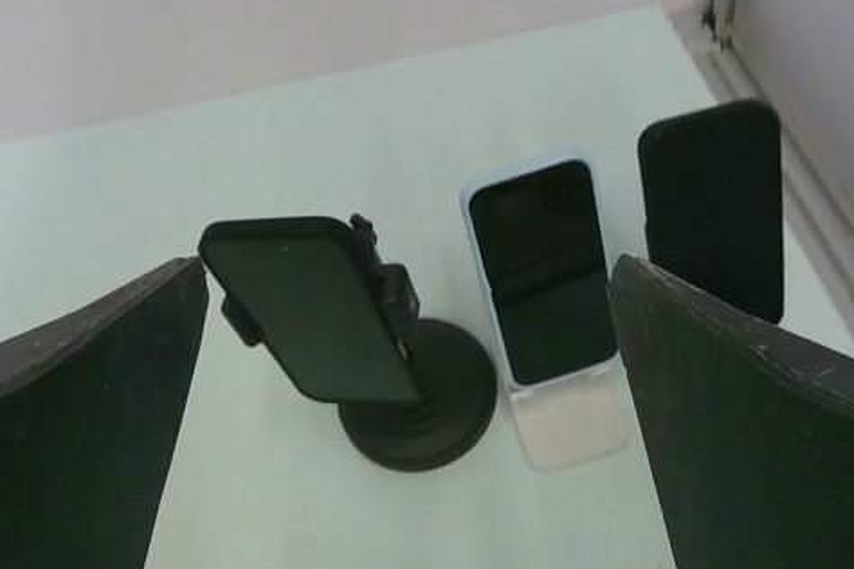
From the tips of the fingers, how far is it to the phone stand near (426, 431)? I need it in centimetres. Digits only.
Answer: 34.1
Before grasping the black phone near (292, 276), does the gripper need to go left? Answer yes or no.
Answer: Yes
remaining fingertip advance to the black phone near (292, 276)? I need it in centimetres. Digits only.
Answer: 9.0
